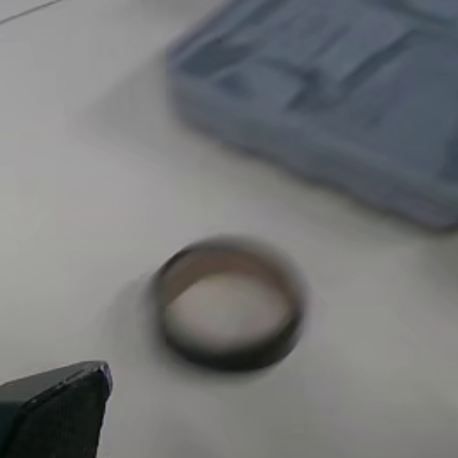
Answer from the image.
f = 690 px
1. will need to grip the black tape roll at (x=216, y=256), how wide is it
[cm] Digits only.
4.2
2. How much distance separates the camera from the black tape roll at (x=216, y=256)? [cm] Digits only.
20.4
